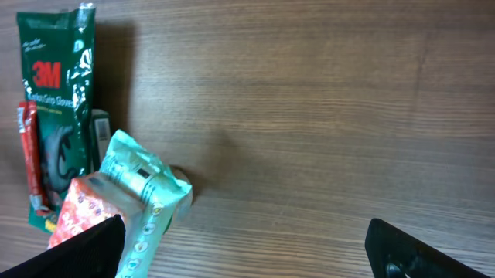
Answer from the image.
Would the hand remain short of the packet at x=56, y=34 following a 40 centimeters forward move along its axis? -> no
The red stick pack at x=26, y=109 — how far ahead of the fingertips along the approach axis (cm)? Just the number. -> 22.8
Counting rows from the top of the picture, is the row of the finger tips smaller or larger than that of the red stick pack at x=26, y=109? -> larger
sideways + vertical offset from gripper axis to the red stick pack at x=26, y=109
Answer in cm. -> left by 27.8, down by 2.6
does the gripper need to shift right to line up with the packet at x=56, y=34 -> no
